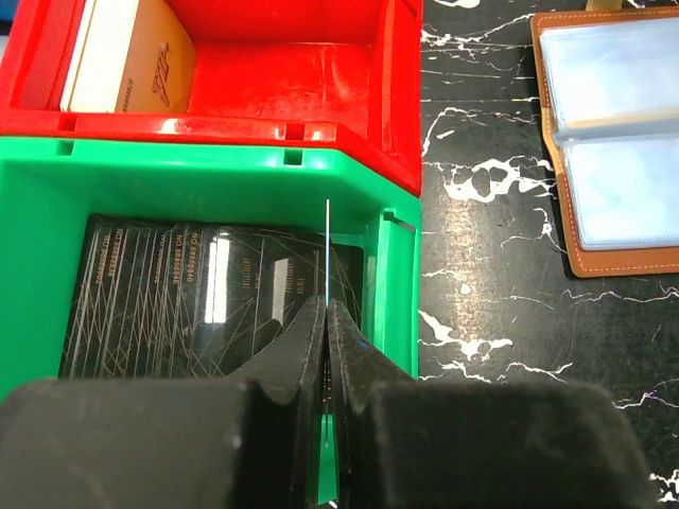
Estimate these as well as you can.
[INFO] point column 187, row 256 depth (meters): 0.213
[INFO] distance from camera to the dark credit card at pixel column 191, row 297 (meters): 0.208
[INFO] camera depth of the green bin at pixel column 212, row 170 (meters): 0.156
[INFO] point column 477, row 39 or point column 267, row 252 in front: point column 267, row 252
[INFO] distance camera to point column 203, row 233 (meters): 0.216
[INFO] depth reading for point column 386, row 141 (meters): 0.191
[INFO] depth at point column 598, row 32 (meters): 0.238
